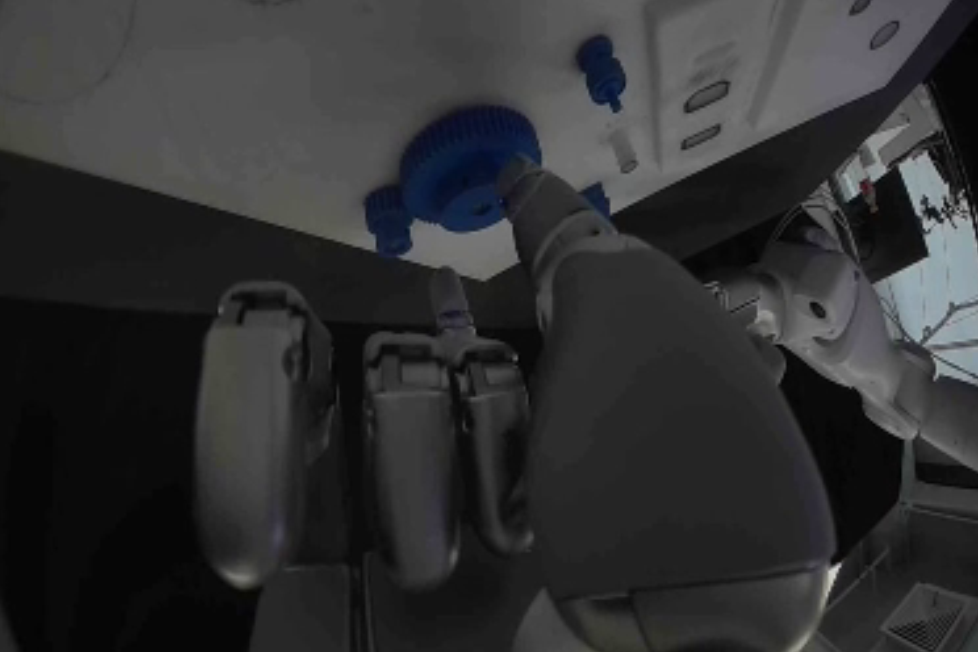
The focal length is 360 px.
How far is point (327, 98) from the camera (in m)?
0.090
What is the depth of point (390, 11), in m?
0.076
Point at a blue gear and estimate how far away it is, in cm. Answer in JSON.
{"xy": [448, 169], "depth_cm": 12.8}
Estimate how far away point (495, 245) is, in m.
0.251
